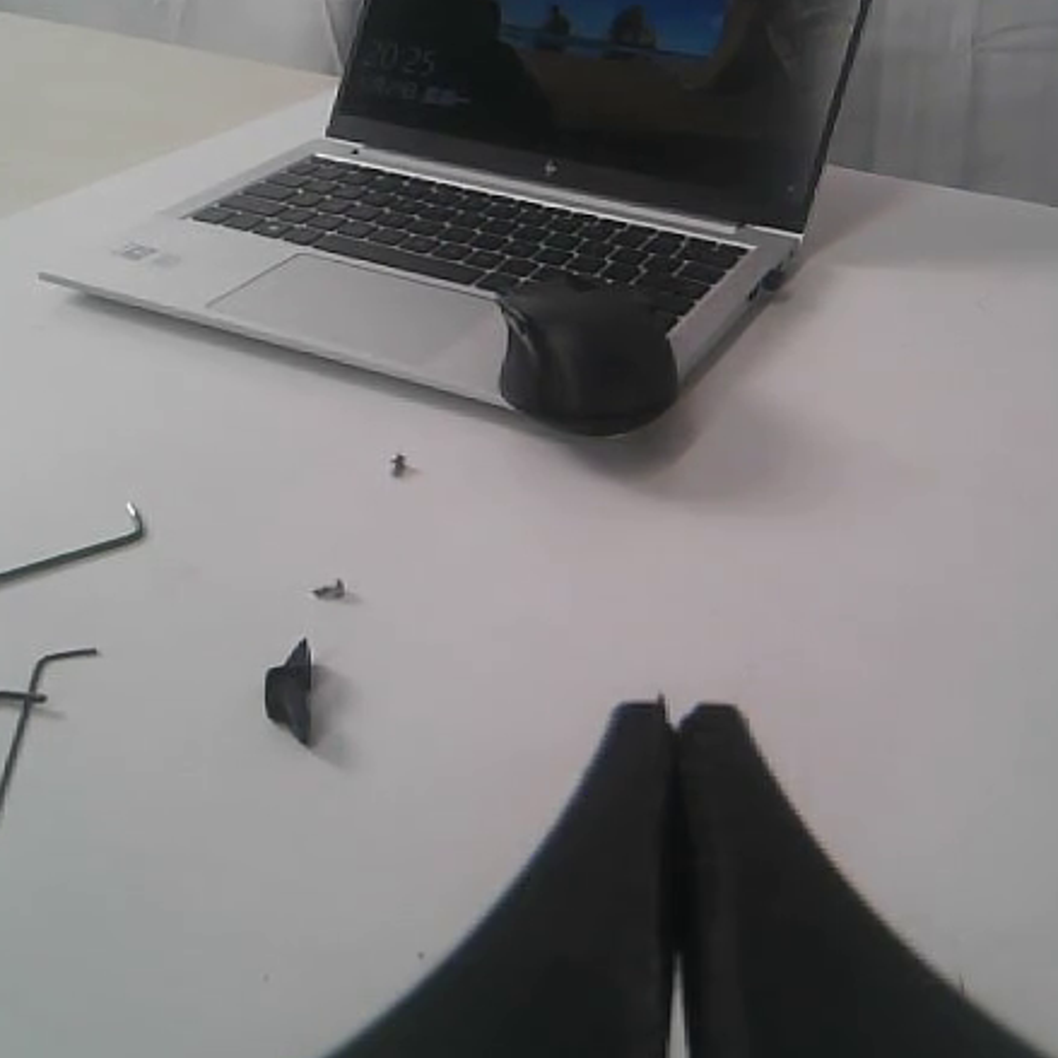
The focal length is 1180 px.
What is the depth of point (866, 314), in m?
0.572
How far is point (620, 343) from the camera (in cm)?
44.5
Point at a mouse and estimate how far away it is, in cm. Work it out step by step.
Location: (586, 357)
Endpoints: (504, 357), (673, 357)
Apparent size = 673 - 504 = 169 px
Real size ≈ 6.5 cm
Depth = focal length · real size / apparent size = 1180 · 6.5 / 169 = 45.4 cm
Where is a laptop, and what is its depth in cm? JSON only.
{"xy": [545, 165], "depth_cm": 64.7}
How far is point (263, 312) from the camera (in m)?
0.526
